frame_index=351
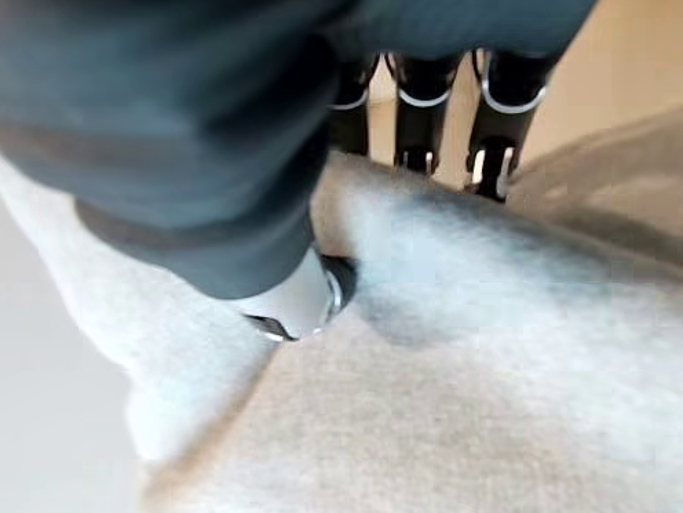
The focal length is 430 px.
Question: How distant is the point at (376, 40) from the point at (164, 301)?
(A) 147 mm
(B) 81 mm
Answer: B

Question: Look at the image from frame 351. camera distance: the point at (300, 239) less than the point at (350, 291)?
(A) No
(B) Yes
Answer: B

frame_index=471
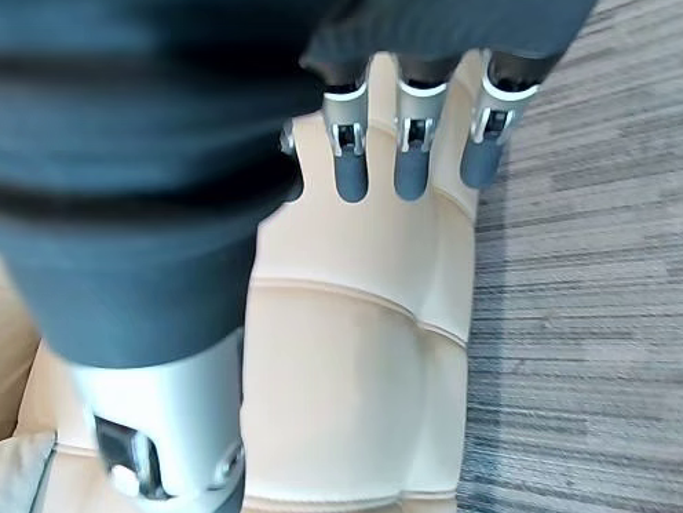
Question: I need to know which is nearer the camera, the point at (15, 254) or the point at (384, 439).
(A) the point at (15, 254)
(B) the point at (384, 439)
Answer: A

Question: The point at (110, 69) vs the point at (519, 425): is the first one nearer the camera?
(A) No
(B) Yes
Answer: B

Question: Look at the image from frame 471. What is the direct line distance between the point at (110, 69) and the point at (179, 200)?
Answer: 16 mm

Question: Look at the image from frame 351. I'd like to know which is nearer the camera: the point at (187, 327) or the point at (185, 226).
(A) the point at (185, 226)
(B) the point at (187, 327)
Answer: A

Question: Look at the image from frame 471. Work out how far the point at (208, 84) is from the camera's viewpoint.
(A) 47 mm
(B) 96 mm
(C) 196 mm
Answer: A

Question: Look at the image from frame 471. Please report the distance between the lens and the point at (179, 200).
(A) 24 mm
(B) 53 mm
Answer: B

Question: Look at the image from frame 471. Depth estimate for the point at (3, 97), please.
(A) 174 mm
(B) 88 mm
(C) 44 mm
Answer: C

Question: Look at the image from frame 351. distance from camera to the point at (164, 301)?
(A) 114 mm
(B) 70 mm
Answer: A

